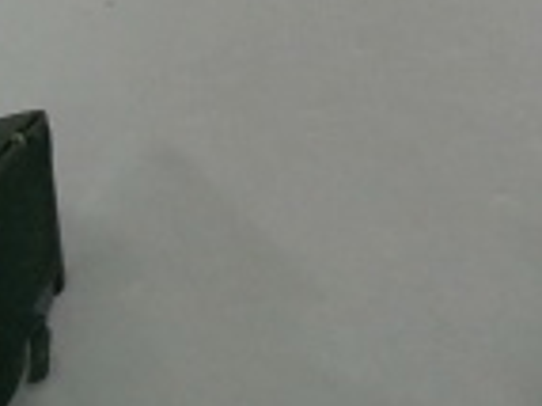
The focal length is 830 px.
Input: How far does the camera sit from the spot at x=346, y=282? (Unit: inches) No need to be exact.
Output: 4
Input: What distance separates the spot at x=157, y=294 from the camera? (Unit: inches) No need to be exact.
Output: 4
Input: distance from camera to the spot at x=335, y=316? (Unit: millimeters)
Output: 104
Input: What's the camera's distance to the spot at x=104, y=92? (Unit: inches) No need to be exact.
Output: 5
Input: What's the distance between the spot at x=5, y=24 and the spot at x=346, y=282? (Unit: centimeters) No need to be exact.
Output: 6
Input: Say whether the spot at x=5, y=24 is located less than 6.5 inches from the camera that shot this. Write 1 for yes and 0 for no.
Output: 1
